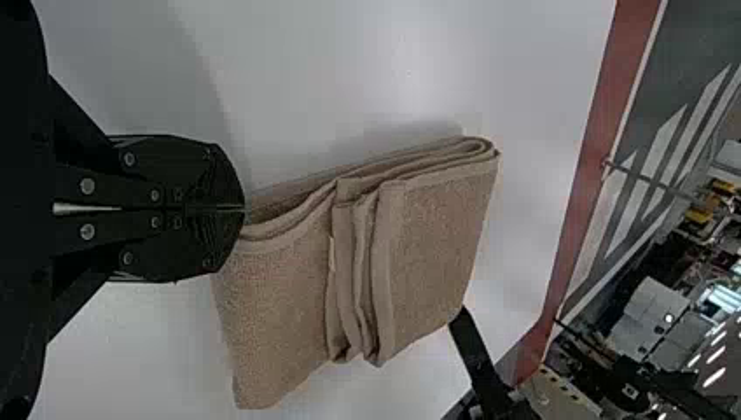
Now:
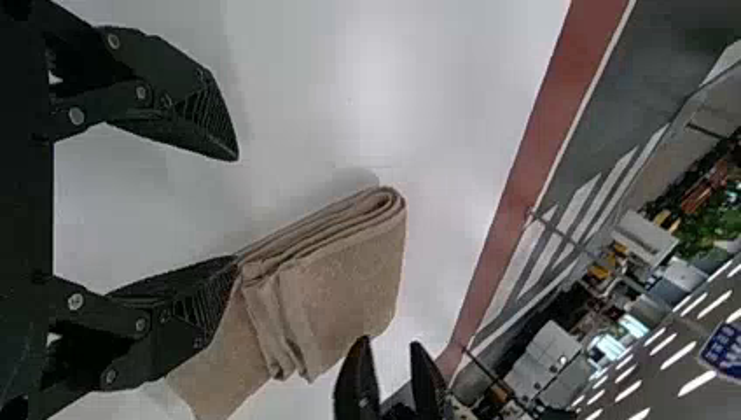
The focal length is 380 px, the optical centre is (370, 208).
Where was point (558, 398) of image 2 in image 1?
[670, 359]
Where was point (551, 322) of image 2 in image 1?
[649, 279]
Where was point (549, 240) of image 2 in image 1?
[634, 189]
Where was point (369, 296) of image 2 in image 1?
[455, 262]
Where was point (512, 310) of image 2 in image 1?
[601, 271]
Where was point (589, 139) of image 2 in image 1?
[667, 67]
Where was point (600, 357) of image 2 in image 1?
[714, 311]
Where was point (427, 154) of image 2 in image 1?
[496, 89]
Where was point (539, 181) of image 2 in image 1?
[612, 126]
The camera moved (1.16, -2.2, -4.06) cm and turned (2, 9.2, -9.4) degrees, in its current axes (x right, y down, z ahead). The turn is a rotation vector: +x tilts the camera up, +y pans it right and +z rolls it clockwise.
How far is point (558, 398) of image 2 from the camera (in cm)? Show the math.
Match in image 1: (670, 359)
Lens distortion: small
Without the rotation = (670, 359) rotated by (-2, -9.2, 9.4) degrees = (559, 397)
Parallax in x = 559 - 558 = 1 px, too small to triangulate
Estimated depth ≈ 794.9 cm
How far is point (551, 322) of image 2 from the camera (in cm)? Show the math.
Match in image 1: (649, 279)
Lens distortion: small
Without the rotation = (649, 279) rotated by (-2, -9.2, 9.4) degrees = (552, 322)
Parallax in x = 552 - 551 = 1 px, too small to triangulate
Estimated depth ≈ 817.8 cm
